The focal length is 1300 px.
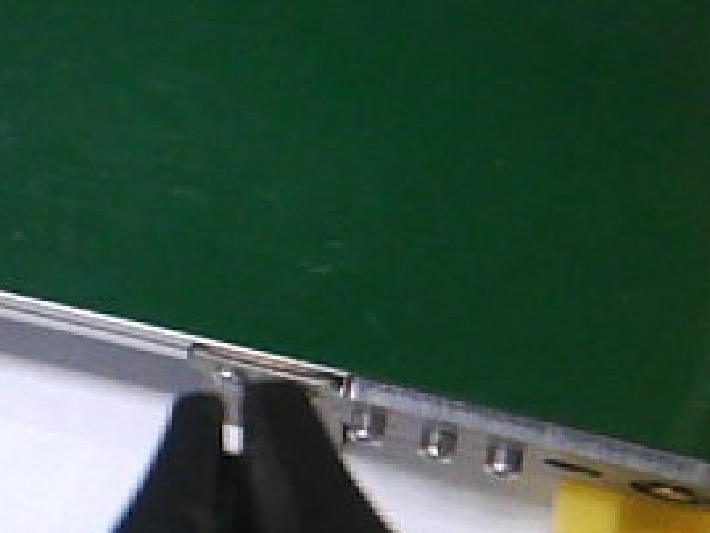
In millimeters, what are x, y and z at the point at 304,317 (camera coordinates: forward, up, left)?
(275, -11, 11)

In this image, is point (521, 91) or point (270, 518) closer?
point (270, 518)

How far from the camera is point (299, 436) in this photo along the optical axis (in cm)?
10.4

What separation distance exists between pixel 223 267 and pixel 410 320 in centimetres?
4.1

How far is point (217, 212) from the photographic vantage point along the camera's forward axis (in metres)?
0.282

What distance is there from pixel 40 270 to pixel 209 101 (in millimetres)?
53

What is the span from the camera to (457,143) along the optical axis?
288 millimetres

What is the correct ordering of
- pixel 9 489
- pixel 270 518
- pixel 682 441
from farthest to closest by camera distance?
pixel 9 489
pixel 682 441
pixel 270 518

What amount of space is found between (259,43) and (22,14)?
56 millimetres

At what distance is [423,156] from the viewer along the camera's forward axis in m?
0.287

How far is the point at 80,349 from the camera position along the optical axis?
29.3cm

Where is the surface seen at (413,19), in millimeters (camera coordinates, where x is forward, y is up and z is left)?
(296, 56, -13)

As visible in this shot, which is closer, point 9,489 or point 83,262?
point 83,262

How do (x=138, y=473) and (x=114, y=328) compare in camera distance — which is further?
(x=138, y=473)

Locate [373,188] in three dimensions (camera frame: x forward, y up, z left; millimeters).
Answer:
(284, 17, -4)

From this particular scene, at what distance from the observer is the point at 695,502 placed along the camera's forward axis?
0.279 metres

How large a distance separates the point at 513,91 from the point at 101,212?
9.5 cm

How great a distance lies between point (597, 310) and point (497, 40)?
0.065m

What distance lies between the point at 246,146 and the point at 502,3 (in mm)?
68

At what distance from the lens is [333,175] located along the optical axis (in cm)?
28.5

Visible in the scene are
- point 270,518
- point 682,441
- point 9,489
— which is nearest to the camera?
point 270,518

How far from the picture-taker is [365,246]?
0.280 metres

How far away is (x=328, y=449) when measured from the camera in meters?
0.102
